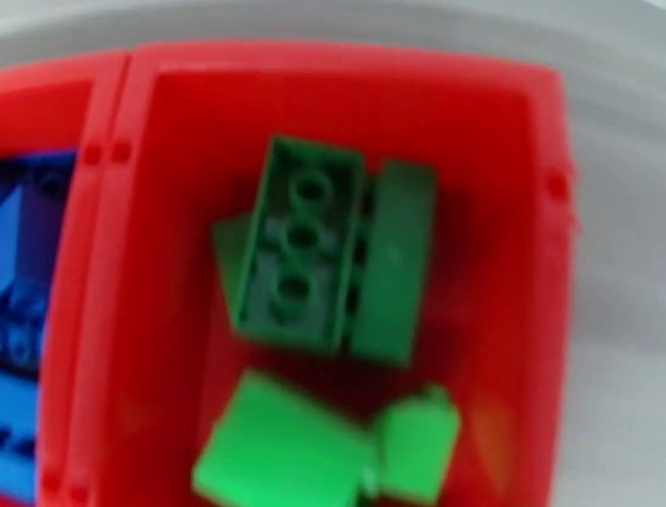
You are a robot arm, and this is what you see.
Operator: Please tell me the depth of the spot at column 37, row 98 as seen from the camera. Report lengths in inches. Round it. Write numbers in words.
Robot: Six inches
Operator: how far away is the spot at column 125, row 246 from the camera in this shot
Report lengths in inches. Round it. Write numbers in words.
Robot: Five inches
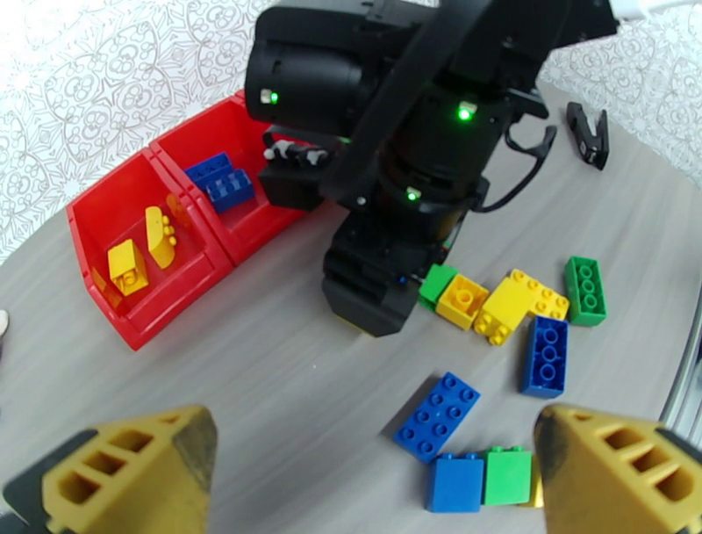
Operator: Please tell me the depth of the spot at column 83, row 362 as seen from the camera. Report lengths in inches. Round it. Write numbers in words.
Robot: Ten inches
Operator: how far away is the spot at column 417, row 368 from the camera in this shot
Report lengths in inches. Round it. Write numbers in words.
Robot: Eleven inches
